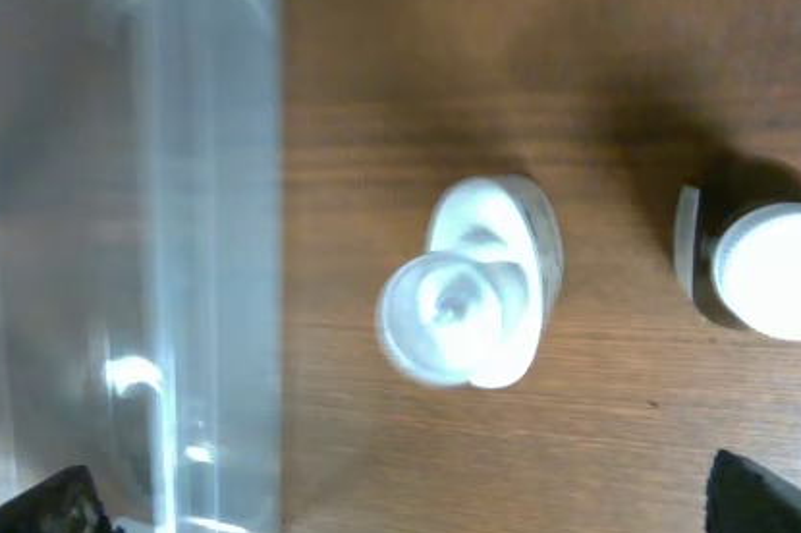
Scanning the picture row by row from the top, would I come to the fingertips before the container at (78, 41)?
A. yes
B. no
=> B. no
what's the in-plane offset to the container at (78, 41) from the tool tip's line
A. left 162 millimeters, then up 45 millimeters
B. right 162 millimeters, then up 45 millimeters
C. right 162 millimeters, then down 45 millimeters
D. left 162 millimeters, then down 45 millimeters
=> A. left 162 millimeters, then up 45 millimeters
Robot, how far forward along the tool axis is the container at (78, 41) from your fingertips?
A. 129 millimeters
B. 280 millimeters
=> B. 280 millimeters
